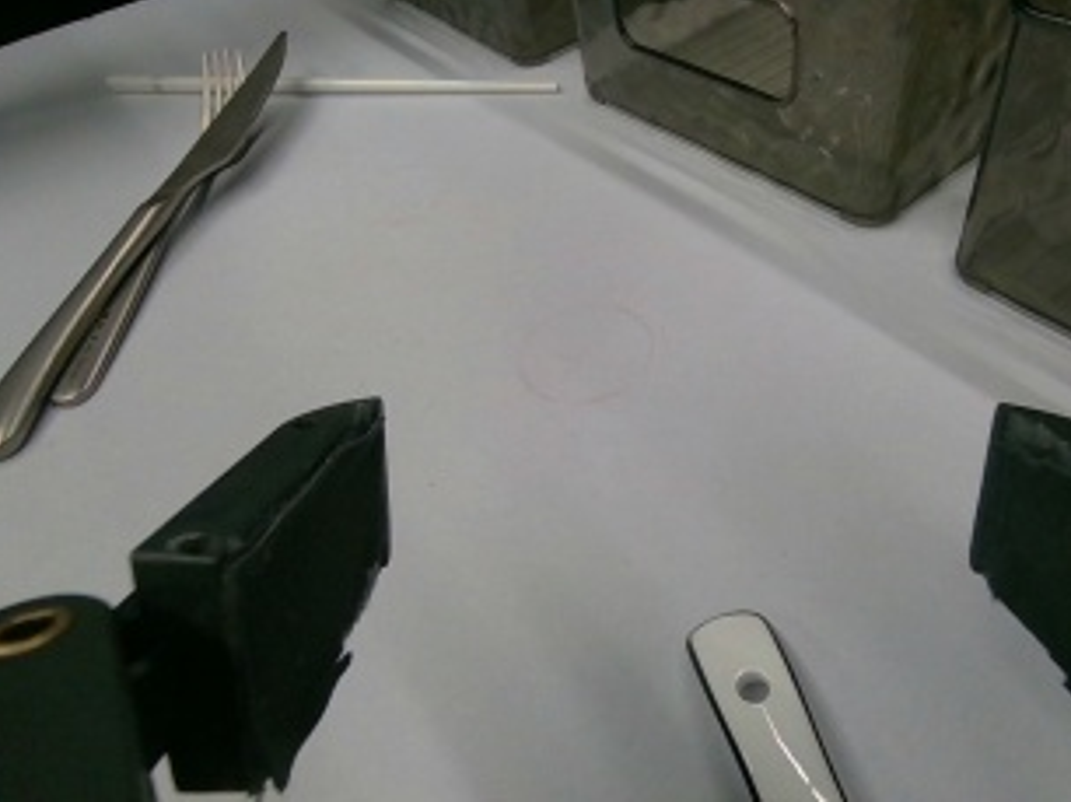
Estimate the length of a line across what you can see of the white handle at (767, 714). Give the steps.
Actual size ≈ 1.5 cm
Edge pixels: (727, 732), (804, 698)
Apparent size = √((804 − 727)² + (732 − 698)²) = 84 px
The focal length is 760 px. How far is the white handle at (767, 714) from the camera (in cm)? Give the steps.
Distance = focal length × actual size / apparent size = 760 × 1.5 / 84 = 13.6 cm
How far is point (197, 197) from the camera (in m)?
0.31
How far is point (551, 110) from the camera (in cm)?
31.7
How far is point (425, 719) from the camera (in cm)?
15.5
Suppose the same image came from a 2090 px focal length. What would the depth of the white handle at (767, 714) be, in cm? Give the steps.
Distance = focal length × actual size / apparent size = 2090 × 1.5 / 84 = 37.3 cm
